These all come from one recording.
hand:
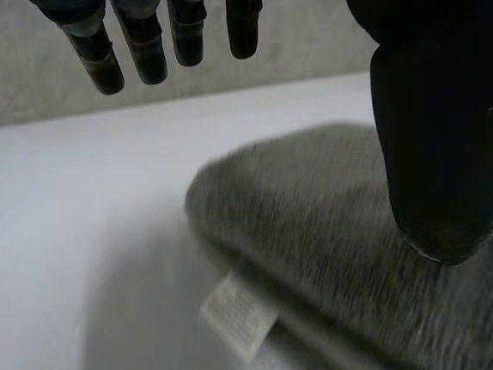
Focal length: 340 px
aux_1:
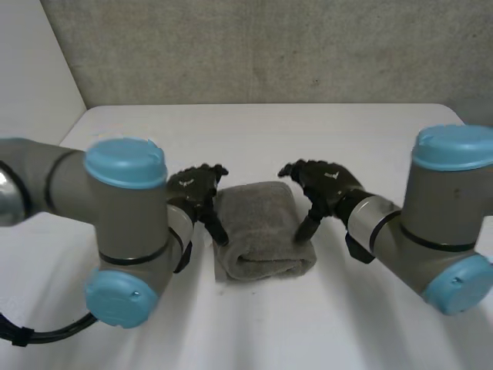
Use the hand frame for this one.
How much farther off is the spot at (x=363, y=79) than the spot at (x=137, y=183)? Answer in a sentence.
The front-to-back separation from the spot at (x=137, y=183) back to the spot at (x=363, y=79) is 39.0 centimeters.
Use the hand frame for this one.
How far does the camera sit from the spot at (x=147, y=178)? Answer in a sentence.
The distance between the lens and the spot at (x=147, y=178) is 34.2 centimeters.
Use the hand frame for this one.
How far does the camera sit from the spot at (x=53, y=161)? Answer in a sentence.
The distance between the lens and the spot at (x=53, y=161) is 40.8 centimeters.
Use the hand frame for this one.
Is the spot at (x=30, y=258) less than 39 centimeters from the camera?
yes
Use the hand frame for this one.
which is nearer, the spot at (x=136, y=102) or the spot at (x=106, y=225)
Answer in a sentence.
Between the spot at (x=136, y=102) and the spot at (x=106, y=225), the one that comes first in depth is the spot at (x=106, y=225).
